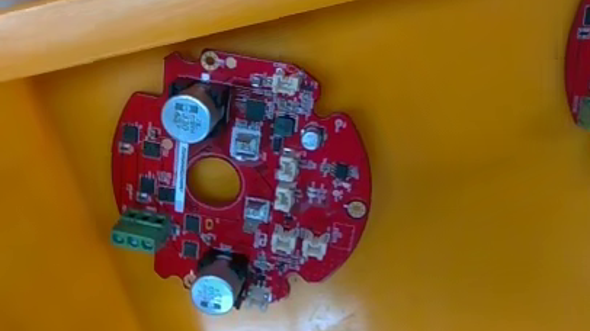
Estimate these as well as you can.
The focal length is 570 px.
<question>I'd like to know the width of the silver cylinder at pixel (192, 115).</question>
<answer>1.7 cm</answer>
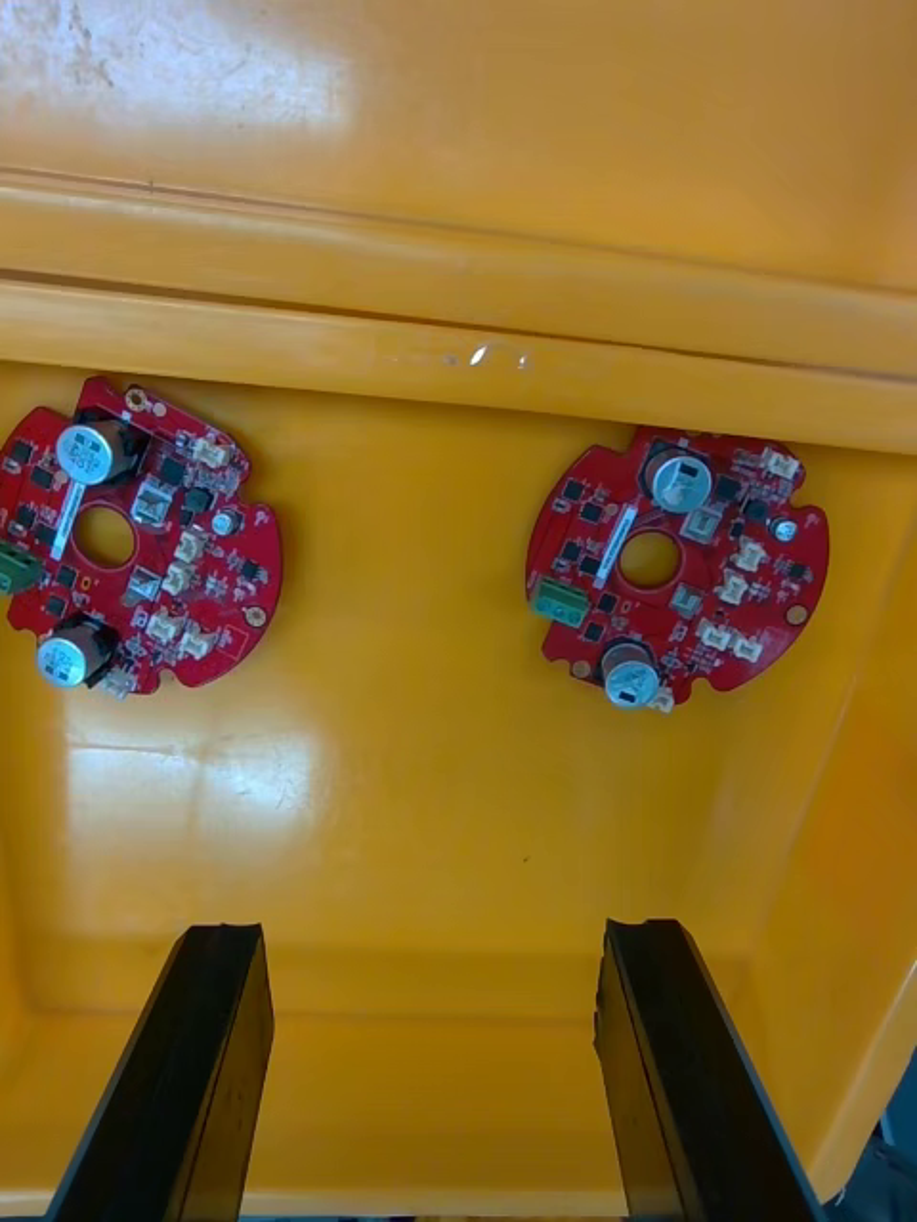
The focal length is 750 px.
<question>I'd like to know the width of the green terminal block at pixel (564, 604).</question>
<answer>1.6 cm</answer>
